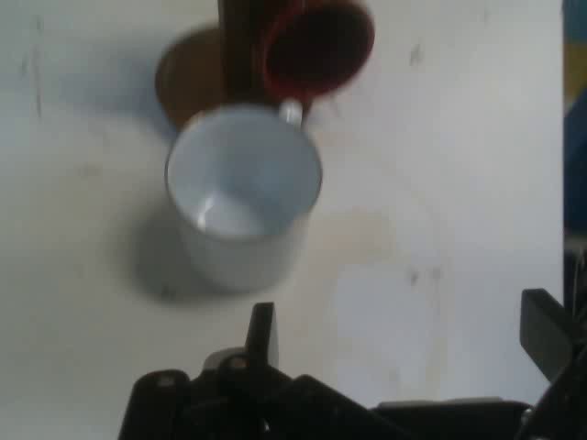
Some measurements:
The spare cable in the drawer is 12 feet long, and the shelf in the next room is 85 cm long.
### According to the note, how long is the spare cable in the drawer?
12 feet

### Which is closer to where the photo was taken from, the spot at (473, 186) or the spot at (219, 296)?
The spot at (219, 296)

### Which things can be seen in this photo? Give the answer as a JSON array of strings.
["white mug", "red mug", "brown stand with a flat base", "white tabletop", "black gripper"]

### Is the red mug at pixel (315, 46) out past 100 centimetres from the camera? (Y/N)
N

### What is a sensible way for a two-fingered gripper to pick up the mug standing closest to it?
Pinch its rim gently, with one finger inside and one outside, and lift it straight up.

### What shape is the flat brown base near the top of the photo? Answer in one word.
Round

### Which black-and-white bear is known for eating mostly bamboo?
The giant panda

